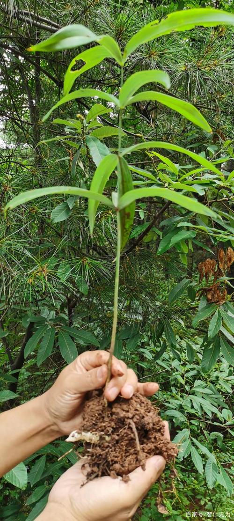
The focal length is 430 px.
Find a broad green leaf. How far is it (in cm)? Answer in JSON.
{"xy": [52, 191], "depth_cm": 54.0}
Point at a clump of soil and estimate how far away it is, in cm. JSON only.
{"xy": [123, 436], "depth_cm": 66.8}
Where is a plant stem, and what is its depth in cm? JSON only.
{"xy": [119, 252], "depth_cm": 61.9}
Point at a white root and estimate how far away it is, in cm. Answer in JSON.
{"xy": [86, 437], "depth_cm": 66.7}
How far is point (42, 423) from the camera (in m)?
0.894
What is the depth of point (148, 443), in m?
0.695
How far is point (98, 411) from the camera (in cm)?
70.0
